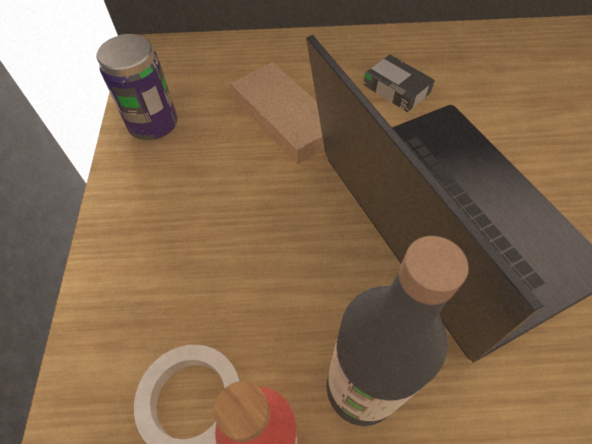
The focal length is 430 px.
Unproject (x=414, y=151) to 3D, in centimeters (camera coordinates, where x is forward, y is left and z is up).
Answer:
(62.5, -17.2, 10.3)

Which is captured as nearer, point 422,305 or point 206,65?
point 422,305

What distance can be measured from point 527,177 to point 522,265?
6.11 inches

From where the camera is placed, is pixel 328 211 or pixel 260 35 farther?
pixel 260 35

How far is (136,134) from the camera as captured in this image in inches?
25.26

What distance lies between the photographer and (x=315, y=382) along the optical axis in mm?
468

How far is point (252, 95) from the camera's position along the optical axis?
0.66 m

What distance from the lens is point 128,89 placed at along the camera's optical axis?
1.861 feet

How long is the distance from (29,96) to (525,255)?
1910mm

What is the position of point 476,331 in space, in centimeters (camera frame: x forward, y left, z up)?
(41.1, -17.2, -10.4)

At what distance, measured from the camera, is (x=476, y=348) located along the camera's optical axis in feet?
1.43

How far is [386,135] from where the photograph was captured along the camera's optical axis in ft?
1.24

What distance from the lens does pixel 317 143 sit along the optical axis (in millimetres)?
623

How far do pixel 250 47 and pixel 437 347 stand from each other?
2.150ft

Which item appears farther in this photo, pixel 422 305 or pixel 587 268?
pixel 587 268

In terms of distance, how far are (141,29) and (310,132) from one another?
41.4cm

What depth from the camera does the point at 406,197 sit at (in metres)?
0.41
